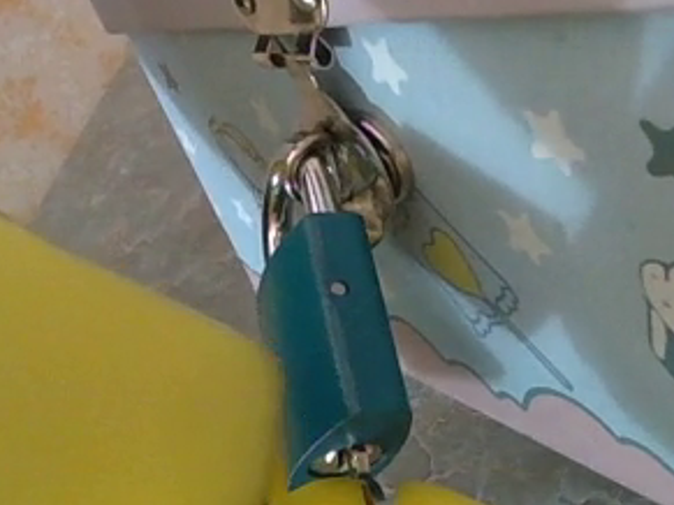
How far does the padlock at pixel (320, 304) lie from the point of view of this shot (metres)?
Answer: 0.094 m
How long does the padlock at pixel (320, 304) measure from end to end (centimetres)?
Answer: 3.8 cm
